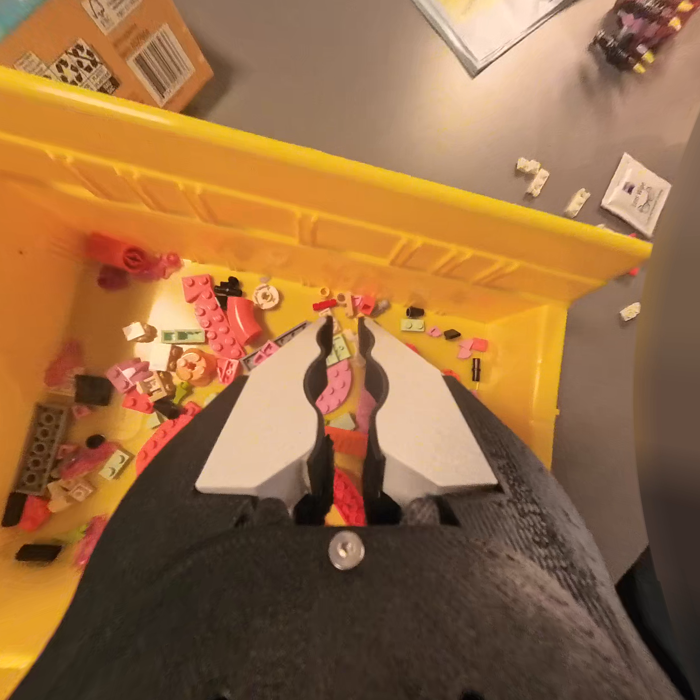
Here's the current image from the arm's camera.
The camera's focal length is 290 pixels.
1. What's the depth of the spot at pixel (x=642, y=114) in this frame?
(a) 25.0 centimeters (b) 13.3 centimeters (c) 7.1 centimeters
(a)
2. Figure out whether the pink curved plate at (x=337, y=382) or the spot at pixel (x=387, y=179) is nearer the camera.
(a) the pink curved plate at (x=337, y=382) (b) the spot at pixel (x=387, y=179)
(b)
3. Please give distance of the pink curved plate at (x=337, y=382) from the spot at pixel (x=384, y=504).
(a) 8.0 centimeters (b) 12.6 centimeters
(a)
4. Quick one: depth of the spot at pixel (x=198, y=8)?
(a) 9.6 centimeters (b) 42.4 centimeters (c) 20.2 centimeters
(c)
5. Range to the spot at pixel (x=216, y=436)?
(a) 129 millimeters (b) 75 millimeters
(b)
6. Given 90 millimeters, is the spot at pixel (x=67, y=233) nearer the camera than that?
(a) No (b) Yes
(a)
